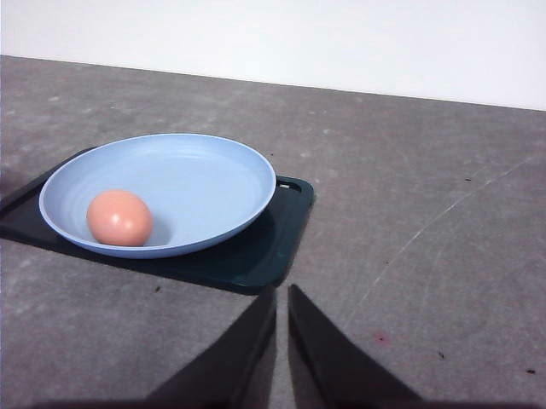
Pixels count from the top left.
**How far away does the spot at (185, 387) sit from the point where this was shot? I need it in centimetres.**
6.9 cm

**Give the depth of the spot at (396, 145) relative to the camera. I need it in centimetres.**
50.5 cm

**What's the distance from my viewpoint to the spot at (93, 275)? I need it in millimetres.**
287 mm

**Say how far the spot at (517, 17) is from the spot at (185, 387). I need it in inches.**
27.8 in

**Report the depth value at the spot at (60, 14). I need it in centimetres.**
72.2 cm

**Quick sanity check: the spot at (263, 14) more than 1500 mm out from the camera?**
Nope

